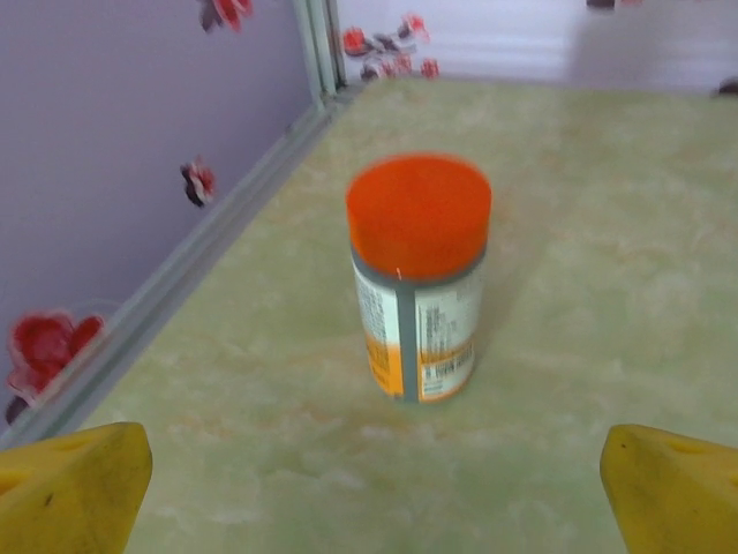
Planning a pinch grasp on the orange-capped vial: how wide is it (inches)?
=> 1.9
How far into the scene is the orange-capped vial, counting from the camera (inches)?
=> 6.0
